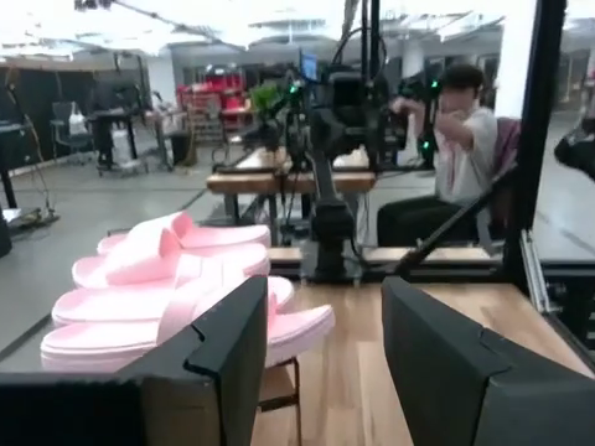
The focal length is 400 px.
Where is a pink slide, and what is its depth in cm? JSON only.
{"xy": [144, 260], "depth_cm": 47.8}
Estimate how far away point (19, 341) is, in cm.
224.3
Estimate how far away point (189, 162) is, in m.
5.92
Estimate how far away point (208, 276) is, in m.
0.39
